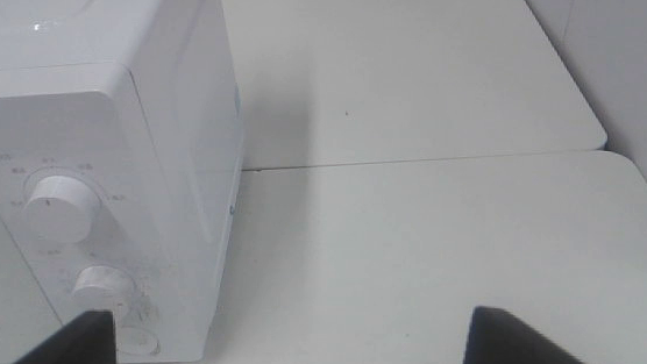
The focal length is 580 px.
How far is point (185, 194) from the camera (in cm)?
40.7
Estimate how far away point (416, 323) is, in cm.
47.1
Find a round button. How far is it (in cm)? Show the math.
Pixel: (61, 211)
Edges: (47, 239), (77, 179)
Size in pixels = √((77 - 47)² + (239 - 179)²) = 67 px
True size ≈ 3.9 cm
Depth = focal length × true size / size in pixels = 580 × 3.9 / 67 = 33.8 cm
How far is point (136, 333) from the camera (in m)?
0.419
